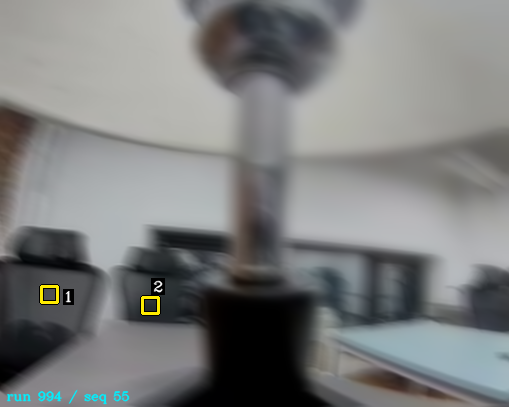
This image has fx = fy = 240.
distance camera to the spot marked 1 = 2.5 feet
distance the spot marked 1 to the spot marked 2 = 2.4 feet
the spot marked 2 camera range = 4.6 feet
